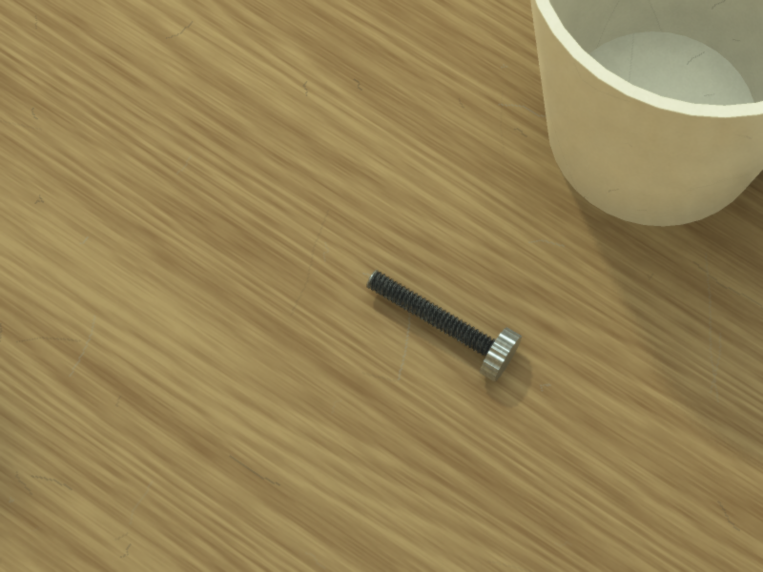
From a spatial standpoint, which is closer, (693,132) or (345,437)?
(693,132)

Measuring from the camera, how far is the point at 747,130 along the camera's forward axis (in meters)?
0.442

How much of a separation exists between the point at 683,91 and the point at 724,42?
0.059 ft

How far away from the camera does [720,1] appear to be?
0.524 metres

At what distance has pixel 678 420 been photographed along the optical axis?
1.662ft

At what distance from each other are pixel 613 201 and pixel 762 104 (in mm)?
88

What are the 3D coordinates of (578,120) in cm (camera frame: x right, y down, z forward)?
(5.0, -4.2, 47.4)

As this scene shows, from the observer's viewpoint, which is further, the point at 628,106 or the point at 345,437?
the point at 345,437

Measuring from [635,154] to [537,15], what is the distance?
0.046 metres

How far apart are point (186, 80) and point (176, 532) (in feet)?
0.436

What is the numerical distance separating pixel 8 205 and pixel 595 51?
0.568 feet

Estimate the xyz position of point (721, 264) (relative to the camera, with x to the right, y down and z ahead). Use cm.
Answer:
(9.4, -0.6, 52.2)

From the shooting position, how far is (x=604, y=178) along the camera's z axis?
50.1 centimetres

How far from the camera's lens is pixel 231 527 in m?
0.496

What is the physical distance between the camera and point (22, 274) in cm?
52.2

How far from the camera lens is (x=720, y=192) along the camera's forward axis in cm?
49.9

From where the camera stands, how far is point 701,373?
511 millimetres

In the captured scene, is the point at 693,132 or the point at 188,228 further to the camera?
the point at 188,228

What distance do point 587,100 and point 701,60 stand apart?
9.8 centimetres

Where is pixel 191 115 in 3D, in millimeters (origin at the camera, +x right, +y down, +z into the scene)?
(-55, -49, 539)

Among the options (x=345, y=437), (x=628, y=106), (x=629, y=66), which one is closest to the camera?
(x=628, y=106)

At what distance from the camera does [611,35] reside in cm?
54.0

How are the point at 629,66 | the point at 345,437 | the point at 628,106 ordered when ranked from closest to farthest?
the point at 628,106, the point at 345,437, the point at 629,66
